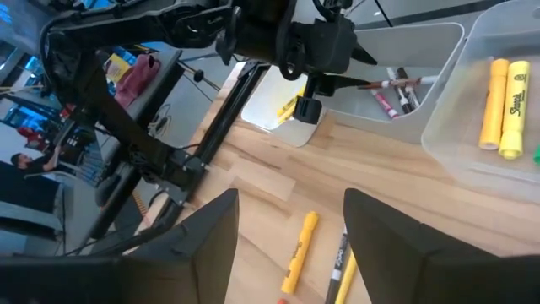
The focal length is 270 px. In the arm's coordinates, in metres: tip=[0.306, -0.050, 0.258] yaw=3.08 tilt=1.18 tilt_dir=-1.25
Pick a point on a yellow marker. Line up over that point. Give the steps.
Yellow marker: at (510, 150)
Going straight down, the gripper lands at: (462, 301)
Offset right in the image: about 0.100 m
Offset up in the image: about 0.126 m
Image right, in the arm's axes = (cos(yaw), sin(yaw)) = (cos(3.08), sin(3.08)) = (-0.998, 0.062)
Image up, in the arm's axes = (-sin(yaw), cos(yaw)) = (-0.062, -0.998)
Move = offset right * image right + offset up * image up = 0.100 * (-0.998, 0.062) + 0.126 * (-0.062, -0.998) = (-0.108, -0.120) m
Goal = tip + move = (0.306, -0.050) + (-0.108, -0.120) = (0.198, -0.170) m
Distance to move = sqrt((-0.108)^2 + (-0.120)^2) = 0.161 m
Lined up to begin with (within 0.02 m)? 0.161 >= 0.02, so no
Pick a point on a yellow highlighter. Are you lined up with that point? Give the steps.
Yellow highlighter: at (490, 134)
Going straight down, the gripper lands at: (462, 301)
Offset right in the image: about 0.093 m
Offset up in the image: about 0.152 m
Image right, in the arm's axes = (cos(yaw), sin(yaw)) = (cos(3.08), sin(3.08)) = (-0.998, 0.062)
Image up, in the arm's axes = (-sin(yaw), cos(yaw)) = (-0.062, -0.998)
Move = offset right * image right + offset up * image up = 0.093 * (-0.998, 0.062) + 0.152 * (-0.062, -0.998) = (-0.102, -0.146) m
Goal = tip + move = (0.306, -0.050) + (-0.102, -0.146) = (0.204, -0.196) m
Distance to move = sqrt((-0.102)^2 + (-0.146)^2) = 0.178 m
Lined up (within 0.02 m)? 0.178 >= 0.02, so no
